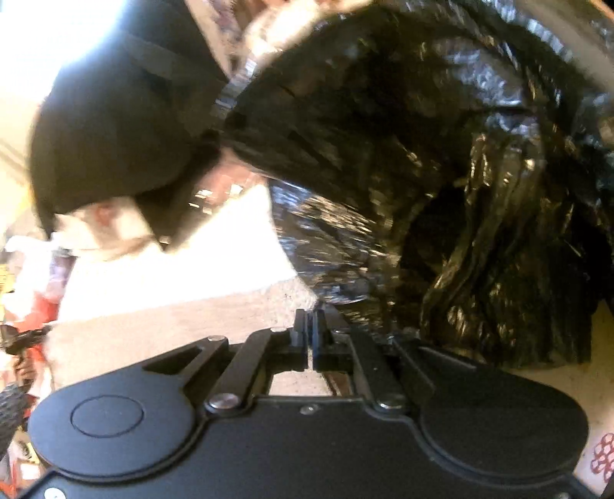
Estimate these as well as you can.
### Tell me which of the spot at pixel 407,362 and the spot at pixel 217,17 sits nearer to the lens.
spot at pixel 407,362

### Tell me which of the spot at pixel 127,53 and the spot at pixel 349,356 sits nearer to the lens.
spot at pixel 349,356

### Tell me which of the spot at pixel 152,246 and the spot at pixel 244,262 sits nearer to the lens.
spot at pixel 244,262

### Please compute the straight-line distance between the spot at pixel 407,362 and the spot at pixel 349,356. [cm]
1.9

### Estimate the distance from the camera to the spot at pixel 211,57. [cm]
40.0

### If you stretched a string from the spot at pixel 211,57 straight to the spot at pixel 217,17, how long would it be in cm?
27.3

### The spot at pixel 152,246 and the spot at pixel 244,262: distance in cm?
23.8

